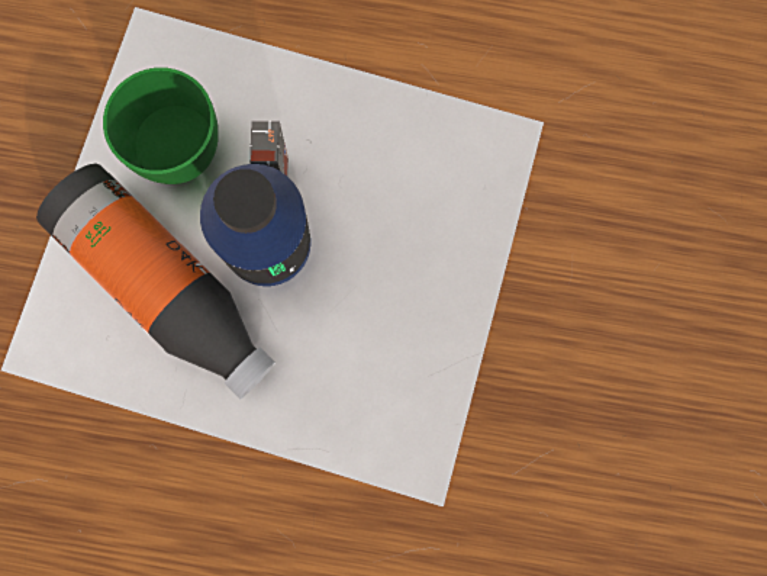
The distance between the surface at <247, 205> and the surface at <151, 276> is 105 mm.
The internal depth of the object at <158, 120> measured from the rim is 48 mm.
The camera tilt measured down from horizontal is 83 degrees.
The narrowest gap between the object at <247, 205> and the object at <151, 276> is 10 mm.
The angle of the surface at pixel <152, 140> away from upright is 90 degrees.
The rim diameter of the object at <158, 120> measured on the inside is 62 mm.
